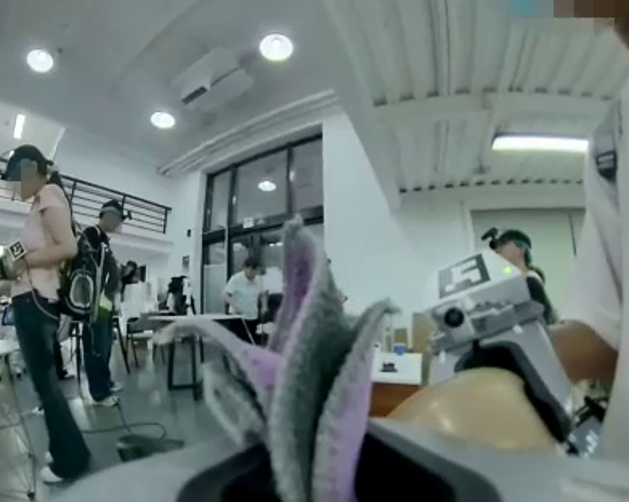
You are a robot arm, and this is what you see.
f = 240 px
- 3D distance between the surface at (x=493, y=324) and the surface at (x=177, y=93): 6.6 m.
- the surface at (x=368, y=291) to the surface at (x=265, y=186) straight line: 3.5 m.
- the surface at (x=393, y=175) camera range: 3.1 m.
